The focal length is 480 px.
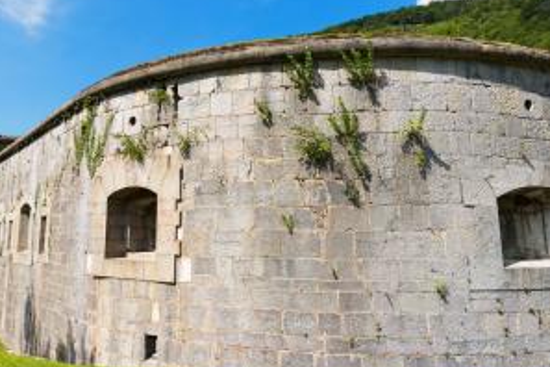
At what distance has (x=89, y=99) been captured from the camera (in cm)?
836

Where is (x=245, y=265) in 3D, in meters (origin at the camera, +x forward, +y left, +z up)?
(6.33, 0.43, -1.07)

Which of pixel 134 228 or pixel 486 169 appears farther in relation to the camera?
pixel 134 228

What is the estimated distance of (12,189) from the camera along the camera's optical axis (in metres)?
12.9

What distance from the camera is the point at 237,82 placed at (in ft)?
22.1

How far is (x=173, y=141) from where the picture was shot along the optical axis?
277 inches

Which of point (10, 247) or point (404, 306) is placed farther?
point (10, 247)

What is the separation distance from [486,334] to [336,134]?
2.98 metres

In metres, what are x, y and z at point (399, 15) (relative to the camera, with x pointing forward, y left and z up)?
(64.96, -15.89, 22.18)

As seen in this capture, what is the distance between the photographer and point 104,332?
7.36 m

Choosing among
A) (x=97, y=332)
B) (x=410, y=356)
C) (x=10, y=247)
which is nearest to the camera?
(x=410, y=356)

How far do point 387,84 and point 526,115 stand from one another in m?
2.01

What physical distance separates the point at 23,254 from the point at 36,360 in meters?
5.94

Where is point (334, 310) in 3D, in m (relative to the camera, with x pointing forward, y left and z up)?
(6.06, -0.68, -1.54)

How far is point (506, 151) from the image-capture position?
22.0ft

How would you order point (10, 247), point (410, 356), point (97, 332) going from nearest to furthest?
point (410, 356) → point (97, 332) → point (10, 247)

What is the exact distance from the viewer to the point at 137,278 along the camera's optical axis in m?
7.05

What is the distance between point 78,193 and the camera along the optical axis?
838cm

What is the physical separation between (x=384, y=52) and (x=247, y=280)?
3510 millimetres

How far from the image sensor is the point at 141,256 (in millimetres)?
7445

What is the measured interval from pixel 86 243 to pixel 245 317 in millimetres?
3371

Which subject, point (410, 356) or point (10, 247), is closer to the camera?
point (410, 356)

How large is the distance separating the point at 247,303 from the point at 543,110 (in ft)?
16.0
